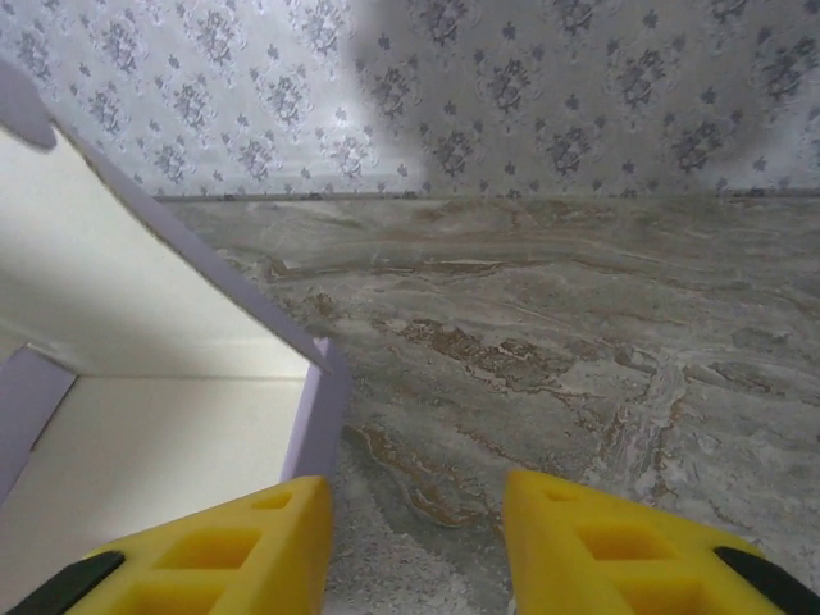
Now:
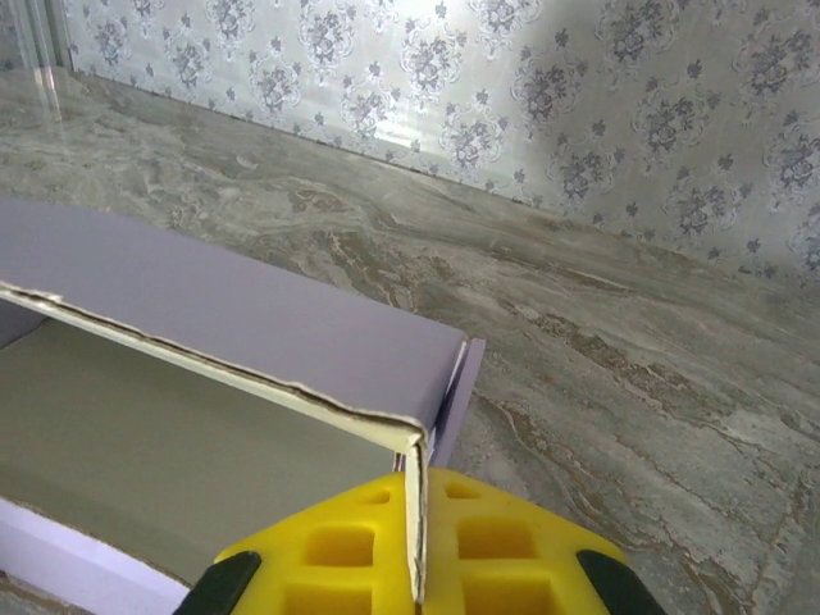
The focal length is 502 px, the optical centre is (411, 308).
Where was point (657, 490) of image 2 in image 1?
[485, 466]
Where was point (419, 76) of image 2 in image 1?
[281, 114]
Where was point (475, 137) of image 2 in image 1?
[351, 150]
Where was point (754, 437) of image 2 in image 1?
[584, 387]
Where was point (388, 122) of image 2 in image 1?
[274, 161]
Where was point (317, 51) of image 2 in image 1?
[189, 121]
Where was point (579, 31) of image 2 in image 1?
[396, 31]
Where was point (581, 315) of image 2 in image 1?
[446, 311]
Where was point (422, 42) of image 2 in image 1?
[270, 85]
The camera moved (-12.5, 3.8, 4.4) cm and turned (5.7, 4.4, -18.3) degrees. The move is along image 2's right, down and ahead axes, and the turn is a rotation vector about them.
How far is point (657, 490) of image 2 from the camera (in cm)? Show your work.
In image 1: (485, 466)
Lens distortion: small
Without the rotation = (485, 466) rotated by (-5.7, -4.4, 18.3) degrees = (386, 531)
Disparity in x = 386 - 657 = -271 px
Pixels from centre = 386 - 411 = -25 px
Depth = (focal length * move right - pixels from centre * move ahead) / disparity = (502 * (-12.5) - (-25) * 4.4) / (-271) = (-6275 - (-110)) / (-271) = -6165 / (-271) = 22.7 cm
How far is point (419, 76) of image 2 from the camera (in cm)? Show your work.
In image 1: (281, 114)
Lens distortion: small
Without the rotation = (281, 114) rotated by (-5.7, -4.4, 18.3) degrees = (304, 130)
Disparity in x = 304 - 419 = -115 px
Pixels from centre = 304 - 411 = -107 px
Depth = (focal length * move right - pixels from centre * move ahead) / disparity = (502 * (-12.5) - (-107) * 4.4) / (-115) = (-6275 - (-470.8)) / (-115) = -5804.2 / (-115) = 50.5 cm
